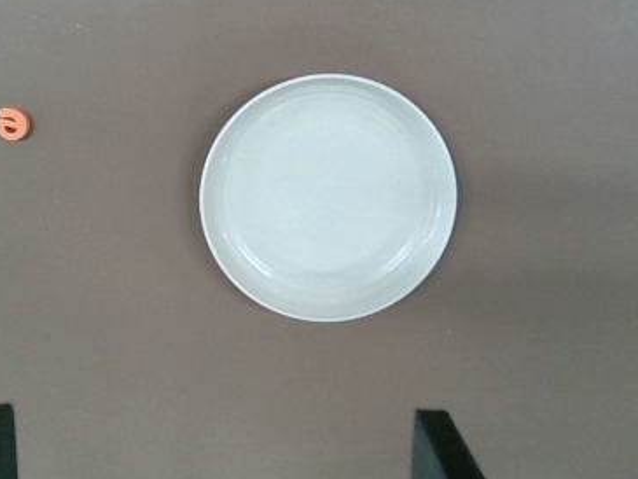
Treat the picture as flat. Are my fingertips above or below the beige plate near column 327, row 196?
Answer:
below
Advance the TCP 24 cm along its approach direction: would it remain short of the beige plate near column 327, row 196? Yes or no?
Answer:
yes
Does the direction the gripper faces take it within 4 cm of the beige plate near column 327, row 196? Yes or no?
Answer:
no
